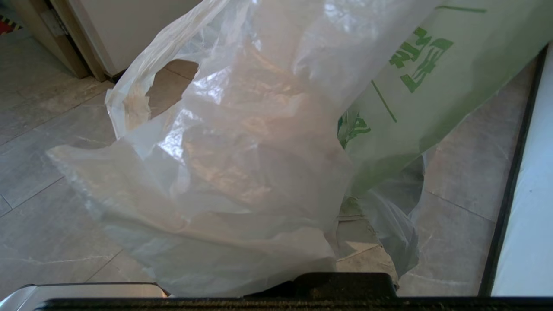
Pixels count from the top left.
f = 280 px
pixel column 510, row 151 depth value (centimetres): 99.9
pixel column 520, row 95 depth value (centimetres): 123.0
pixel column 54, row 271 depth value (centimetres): 75.2
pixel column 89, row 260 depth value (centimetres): 76.9
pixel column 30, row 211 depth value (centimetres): 88.6
